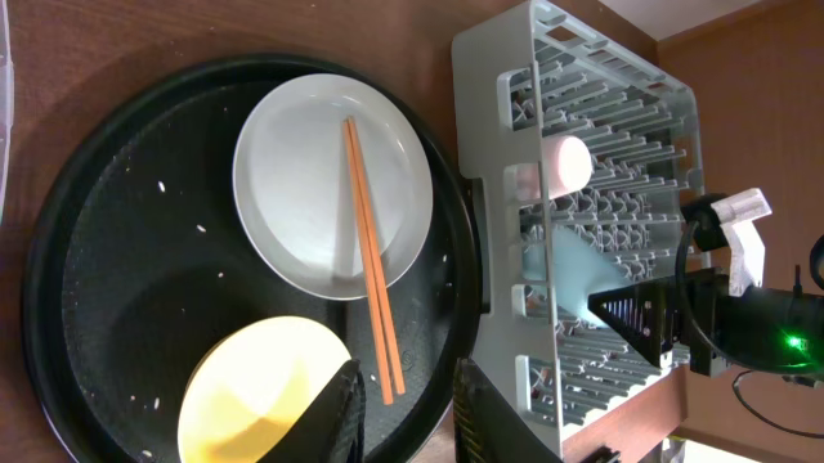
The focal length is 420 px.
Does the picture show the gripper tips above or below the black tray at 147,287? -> In the picture, the gripper tips are below the black tray at 147,287.
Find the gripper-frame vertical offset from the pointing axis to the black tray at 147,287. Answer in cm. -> It's 7.9 centimetres down in the gripper's frame.
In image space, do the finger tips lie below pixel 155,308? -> Yes.
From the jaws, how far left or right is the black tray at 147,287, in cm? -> Something like 17.3 centimetres left.
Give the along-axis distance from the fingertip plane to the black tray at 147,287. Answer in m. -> Approximately 0.156 metres.
